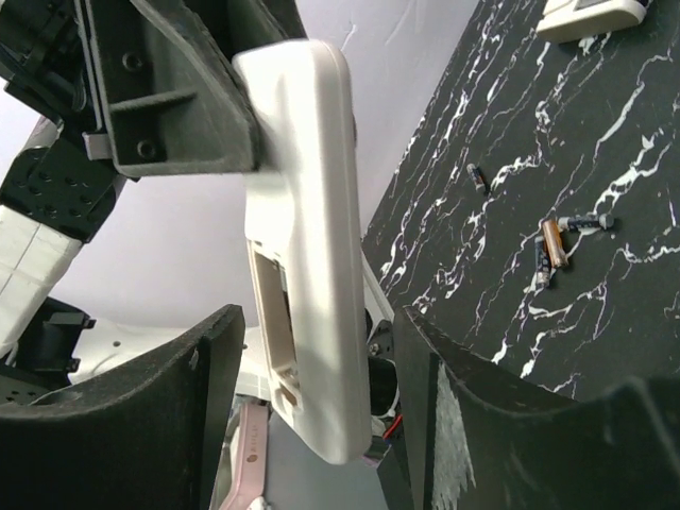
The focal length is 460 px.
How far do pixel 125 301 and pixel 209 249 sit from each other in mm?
169

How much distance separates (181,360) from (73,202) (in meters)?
0.226

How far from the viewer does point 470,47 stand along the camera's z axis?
60.9cm

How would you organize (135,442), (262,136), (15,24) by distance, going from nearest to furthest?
(135,442), (262,136), (15,24)

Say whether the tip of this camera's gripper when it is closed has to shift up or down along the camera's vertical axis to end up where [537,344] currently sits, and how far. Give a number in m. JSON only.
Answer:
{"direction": "down", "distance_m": 0.052}

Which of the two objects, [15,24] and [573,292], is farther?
[573,292]

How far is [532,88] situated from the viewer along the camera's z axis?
1.517 feet

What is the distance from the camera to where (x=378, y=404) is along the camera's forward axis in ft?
1.570

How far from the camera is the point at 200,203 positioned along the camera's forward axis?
701 mm

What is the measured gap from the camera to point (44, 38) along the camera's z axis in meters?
0.219

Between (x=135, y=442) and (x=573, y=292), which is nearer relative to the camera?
(x=135, y=442)

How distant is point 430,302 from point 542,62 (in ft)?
0.893

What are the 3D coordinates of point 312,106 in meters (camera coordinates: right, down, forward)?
(-0.007, -0.036, 0.113)

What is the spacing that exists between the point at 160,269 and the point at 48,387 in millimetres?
356

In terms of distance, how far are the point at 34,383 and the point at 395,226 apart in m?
0.455

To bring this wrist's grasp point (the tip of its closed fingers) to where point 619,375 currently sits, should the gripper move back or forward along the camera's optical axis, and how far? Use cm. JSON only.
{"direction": "forward", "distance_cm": 14.4}

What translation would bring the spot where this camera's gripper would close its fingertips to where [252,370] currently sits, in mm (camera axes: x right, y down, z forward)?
(-75, 90, 285)

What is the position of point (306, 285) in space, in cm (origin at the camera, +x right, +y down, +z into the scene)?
(-1.0, 0.9, 13.1)

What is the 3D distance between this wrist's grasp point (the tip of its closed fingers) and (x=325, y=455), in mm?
47

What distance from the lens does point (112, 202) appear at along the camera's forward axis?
0.925 ft

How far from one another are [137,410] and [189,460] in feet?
0.098

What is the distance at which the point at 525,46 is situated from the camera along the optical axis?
497mm

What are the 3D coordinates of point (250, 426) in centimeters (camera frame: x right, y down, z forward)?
(-17.5, 33.4, 89.0)

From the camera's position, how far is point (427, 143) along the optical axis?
63.7 cm

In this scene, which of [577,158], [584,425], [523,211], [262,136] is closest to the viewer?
[584,425]

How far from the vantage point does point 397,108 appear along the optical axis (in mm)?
688

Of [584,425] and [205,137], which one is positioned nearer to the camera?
[584,425]
